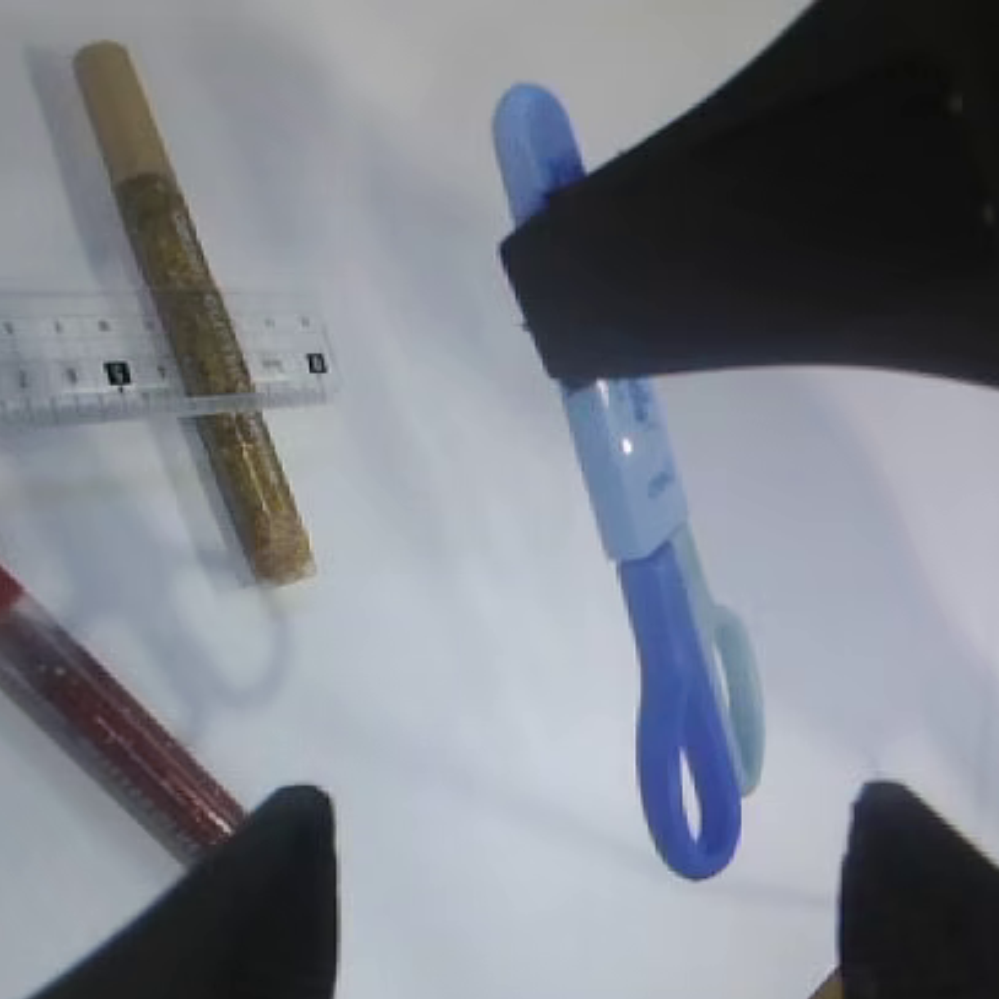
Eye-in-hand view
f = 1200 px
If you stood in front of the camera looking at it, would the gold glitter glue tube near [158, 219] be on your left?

No.

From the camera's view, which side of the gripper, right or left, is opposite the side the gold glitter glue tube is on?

Right.

